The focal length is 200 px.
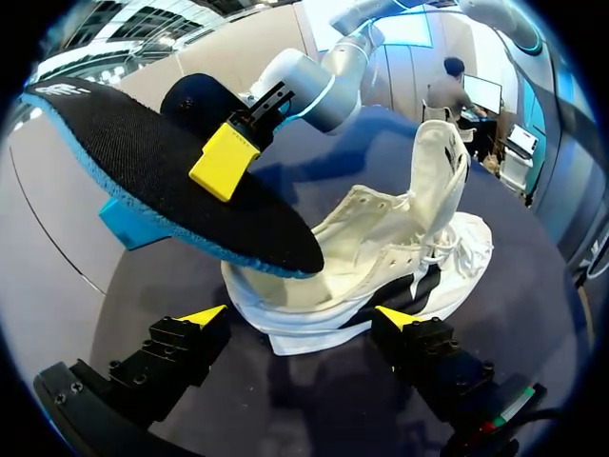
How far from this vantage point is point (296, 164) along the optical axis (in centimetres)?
46.5

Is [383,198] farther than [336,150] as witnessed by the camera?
No

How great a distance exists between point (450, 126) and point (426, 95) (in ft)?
7.04

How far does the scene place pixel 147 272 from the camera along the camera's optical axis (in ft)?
1.04

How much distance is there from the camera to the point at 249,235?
73mm

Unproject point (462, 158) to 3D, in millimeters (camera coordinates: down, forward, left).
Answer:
(-38, 73, -82)

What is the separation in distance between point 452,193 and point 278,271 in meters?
0.09

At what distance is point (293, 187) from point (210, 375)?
351mm

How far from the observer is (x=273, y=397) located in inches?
5.87

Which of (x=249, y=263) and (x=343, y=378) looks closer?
(x=249, y=263)

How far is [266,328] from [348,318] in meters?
0.07

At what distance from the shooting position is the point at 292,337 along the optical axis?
0.527ft

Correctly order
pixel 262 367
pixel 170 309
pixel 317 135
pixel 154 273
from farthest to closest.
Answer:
1. pixel 317 135
2. pixel 154 273
3. pixel 170 309
4. pixel 262 367

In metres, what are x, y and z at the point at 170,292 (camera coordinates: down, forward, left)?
(0.098, 0.270, 0.216)

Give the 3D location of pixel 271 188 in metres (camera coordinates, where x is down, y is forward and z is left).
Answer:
(-0.095, 0.410, 0.064)

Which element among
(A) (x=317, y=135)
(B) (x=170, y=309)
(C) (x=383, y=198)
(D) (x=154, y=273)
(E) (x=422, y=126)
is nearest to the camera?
(E) (x=422, y=126)

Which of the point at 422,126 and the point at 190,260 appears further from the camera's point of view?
the point at 190,260

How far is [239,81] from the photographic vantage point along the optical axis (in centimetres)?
170.3

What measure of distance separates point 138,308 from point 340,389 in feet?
1.15

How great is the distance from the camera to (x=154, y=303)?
25.9 centimetres

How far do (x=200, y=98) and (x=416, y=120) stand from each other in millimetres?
2248

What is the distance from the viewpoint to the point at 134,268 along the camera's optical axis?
1.109 feet

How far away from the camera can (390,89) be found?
4.979ft
